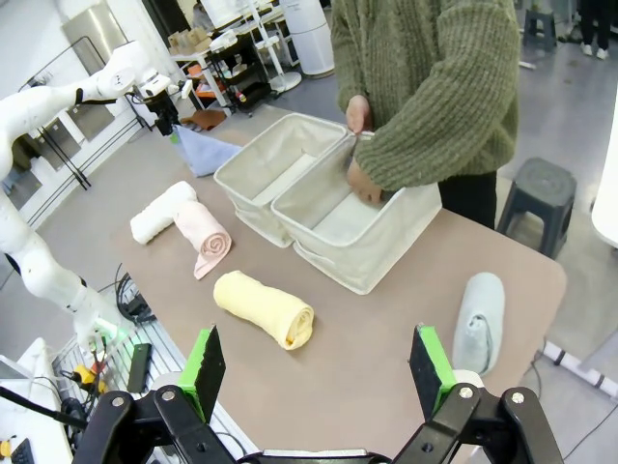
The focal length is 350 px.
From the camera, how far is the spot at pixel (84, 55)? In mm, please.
3083 mm, roughly.

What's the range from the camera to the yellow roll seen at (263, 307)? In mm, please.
Roughly 610 mm.

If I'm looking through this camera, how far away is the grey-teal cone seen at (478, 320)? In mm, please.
The camera is 360 mm from the grey-teal cone seen at (478, 320).

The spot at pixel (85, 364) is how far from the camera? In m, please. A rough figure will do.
Somewhere near 0.92 m.

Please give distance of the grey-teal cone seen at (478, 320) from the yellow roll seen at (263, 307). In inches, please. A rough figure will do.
~15 in

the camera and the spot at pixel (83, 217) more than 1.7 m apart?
yes

